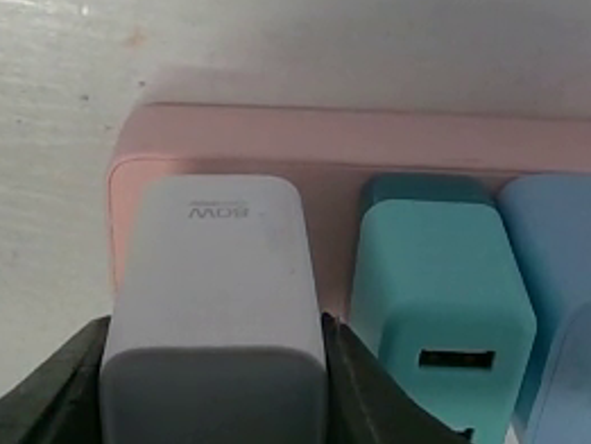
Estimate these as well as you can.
- the spot at (x=388, y=429) z distance from camera (cm): 9.6
- farther of the spot at (x=157, y=377) and the spot at (x=438, y=218): spot at (x=438, y=218)
- measured depth of the spot at (x=136, y=139) (cm): 18.8
- camera proximity the spot at (x=186, y=32) vs the spot at (x=499, y=427): spot at (x=499, y=427)
- depth of the spot at (x=304, y=180) (cm): 18.5
- distance from the spot at (x=499, y=427) to the spot at (x=388, y=429) (cm): 7.2
